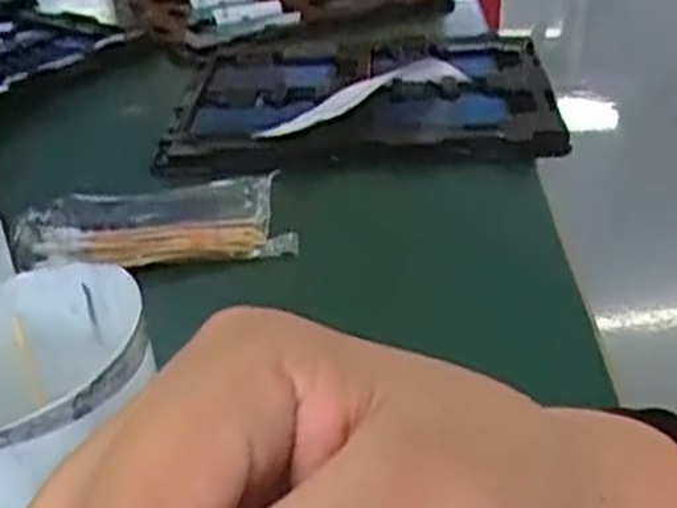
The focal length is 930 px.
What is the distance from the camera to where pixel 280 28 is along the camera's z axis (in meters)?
0.79

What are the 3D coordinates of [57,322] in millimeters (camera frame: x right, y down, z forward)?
(-102, 25, 340)

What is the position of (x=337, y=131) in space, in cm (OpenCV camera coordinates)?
(0.0, -7.9, 60.1)

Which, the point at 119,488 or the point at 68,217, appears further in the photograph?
the point at 68,217

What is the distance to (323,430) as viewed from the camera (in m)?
0.15

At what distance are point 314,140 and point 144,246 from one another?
0.492 ft

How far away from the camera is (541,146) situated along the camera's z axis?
572 mm

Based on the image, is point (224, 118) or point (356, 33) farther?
point (356, 33)

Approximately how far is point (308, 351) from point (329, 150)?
445mm

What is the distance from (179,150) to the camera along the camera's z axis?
590 millimetres

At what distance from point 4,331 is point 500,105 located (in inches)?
15.75

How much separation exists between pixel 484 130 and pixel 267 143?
138 mm

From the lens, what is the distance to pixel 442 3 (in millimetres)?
826

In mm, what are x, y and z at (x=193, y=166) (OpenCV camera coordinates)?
(-91, -55, 584)

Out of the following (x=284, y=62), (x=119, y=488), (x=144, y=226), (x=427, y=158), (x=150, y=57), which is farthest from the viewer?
(x=150, y=57)

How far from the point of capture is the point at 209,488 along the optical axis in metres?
0.14

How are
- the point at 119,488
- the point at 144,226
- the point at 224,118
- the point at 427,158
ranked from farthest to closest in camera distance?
the point at 224,118 > the point at 427,158 > the point at 144,226 > the point at 119,488

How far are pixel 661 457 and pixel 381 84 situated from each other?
453mm

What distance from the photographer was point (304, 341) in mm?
159

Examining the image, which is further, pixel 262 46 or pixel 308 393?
pixel 262 46

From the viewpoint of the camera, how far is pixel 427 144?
584 millimetres

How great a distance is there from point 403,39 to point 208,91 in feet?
0.51

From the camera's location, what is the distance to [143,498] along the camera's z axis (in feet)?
0.45
